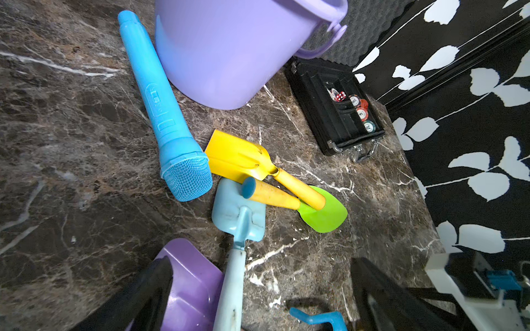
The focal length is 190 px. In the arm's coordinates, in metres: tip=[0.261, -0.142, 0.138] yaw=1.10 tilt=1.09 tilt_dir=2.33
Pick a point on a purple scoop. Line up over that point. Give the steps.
Purple scoop: at (189, 281)
Spot straight below the gripper: (198, 269)
Gap right in the picture ≈ -0.006 m
Gap up in the picture ≈ -0.009 m
Picture right, in the arm's axes = (cos(yaw), sin(yaw)) = (cos(1.10), sin(1.10)) = (0.454, 0.891)
Picture up, in the arm's axes = (-sin(yaw), cos(yaw)) = (-0.891, 0.454)
Move = gap right × picture right + gap up × picture up = -0.006 × (0.454, 0.891) + (-0.009) × (-0.891, 0.454) = (0.005, -0.009) m
Target = tip + move = (0.261, -0.142) + (0.005, -0.009) = (0.266, -0.151) m
Length of the move = √(0.005² + (-0.009)²) = 0.010 m
Lined up already (within 0.02 m)? 0.010 < 0.02, so yes
